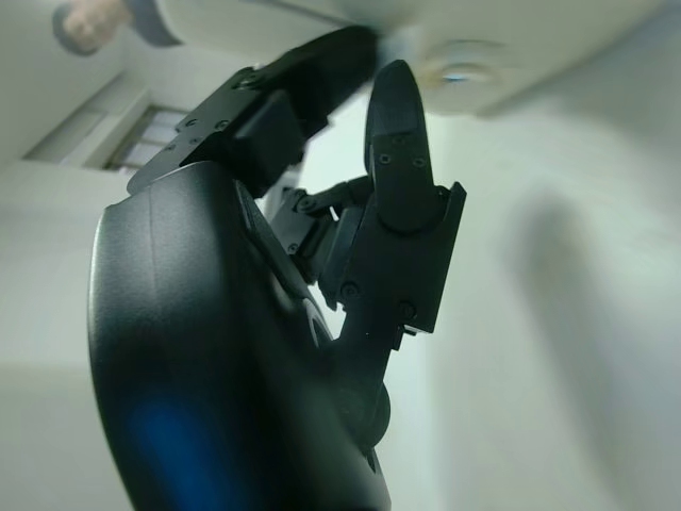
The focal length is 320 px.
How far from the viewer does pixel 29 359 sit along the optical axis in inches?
57.12

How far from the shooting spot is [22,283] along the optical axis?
5.440 ft

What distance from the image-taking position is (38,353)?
4.852ft
